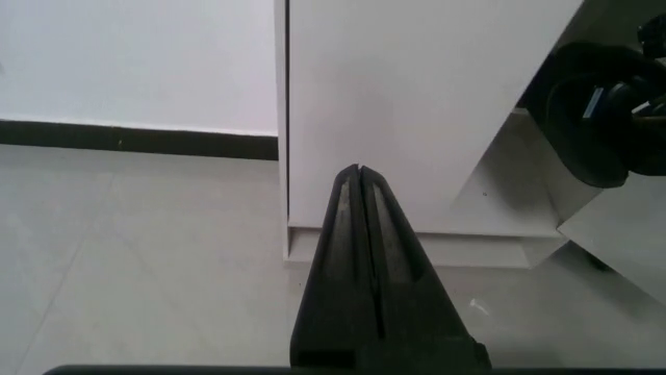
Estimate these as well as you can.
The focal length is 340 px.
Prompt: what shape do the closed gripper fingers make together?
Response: They form a tall wedge that narrows toward the tip.

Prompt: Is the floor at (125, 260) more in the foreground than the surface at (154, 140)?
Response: Yes.

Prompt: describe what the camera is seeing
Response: A closed black gripper points toward the base of a white cabinet on a pale tiled floor, with some black items partly visible at the upper right.

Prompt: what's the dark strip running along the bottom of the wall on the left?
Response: It's a baseboard.

